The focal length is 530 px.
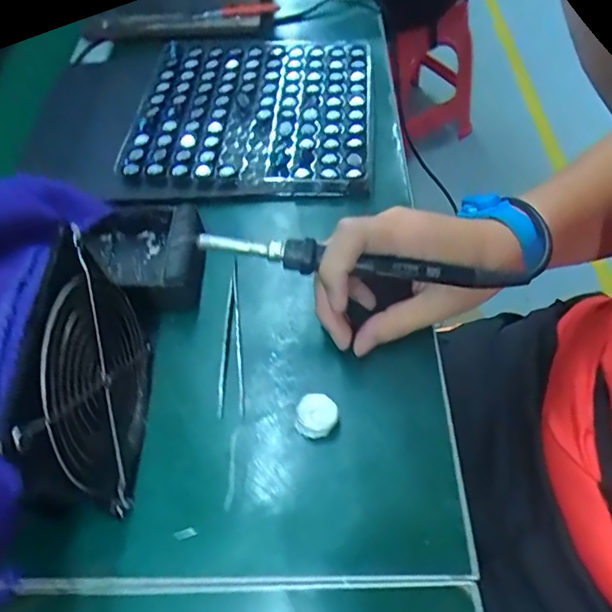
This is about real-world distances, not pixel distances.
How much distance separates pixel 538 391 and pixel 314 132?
1.025 feet

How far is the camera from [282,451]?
0.317 m

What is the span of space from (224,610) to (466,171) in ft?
4.965

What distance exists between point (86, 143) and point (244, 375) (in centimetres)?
32.2

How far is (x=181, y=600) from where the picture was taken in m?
0.276

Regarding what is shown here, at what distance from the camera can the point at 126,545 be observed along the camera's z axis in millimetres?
286

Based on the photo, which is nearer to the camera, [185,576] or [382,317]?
[185,576]

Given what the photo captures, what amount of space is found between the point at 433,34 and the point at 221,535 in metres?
1.309

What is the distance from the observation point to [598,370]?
0.409 meters

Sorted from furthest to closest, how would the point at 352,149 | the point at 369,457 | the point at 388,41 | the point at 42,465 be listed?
the point at 388,41, the point at 352,149, the point at 369,457, the point at 42,465

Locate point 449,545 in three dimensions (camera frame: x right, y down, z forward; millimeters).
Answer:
(77, 128, 281)

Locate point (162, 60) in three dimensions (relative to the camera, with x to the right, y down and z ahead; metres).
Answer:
(-0.144, -0.246, 0.529)

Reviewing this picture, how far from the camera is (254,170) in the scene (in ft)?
1.457

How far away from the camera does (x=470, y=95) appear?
1482mm

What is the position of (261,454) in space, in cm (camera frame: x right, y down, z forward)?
(-2.7, 8.9, 31.5)

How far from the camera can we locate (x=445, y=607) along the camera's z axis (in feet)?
0.866

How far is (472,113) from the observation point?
1.530 meters

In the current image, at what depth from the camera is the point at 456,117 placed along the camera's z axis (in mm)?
1457

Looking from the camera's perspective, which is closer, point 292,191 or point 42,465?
point 42,465

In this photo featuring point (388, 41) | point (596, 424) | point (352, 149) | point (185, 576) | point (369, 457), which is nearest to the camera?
point (185, 576)

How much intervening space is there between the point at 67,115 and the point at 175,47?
165mm

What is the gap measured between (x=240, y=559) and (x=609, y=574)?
0.879 ft

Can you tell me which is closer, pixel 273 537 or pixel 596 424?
pixel 273 537
